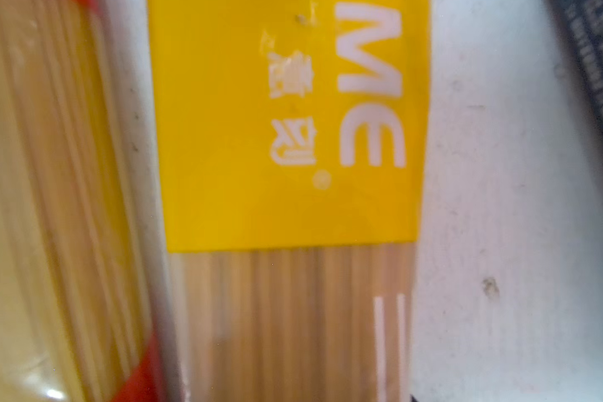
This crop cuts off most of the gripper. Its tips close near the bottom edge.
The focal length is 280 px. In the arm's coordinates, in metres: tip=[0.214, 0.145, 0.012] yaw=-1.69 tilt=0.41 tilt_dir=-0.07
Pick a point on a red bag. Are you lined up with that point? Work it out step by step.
Red bag: at (19, 248)
Where the gripper would land: (292, 387)
Gap right in the picture ≈ -0.066 m
Gap up in the picture ≈ 0.049 m
Picture right, in the arm's axes = (cos(yaw), sin(yaw)) = (cos(-1.69), sin(-1.69)) = (-0.119, -0.993)
Picture up, in the arm's axes = (-sin(yaw), cos(yaw)) = (0.993, -0.119)
Move = gap right × picture right + gap up × picture up = -0.066 × (-0.119, -0.993) + 0.049 × (0.993, -0.119) = (0.057, 0.060) m
Goal = tip + move = (0.214, 0.145) + (0.057, 0.060) = (0.271, 0.205) m
Length of the move = √(0.057² + 0.060²) = 0.083 m
Lined up (within 0.02 m)? 0.083 ≥ 0.02, so no
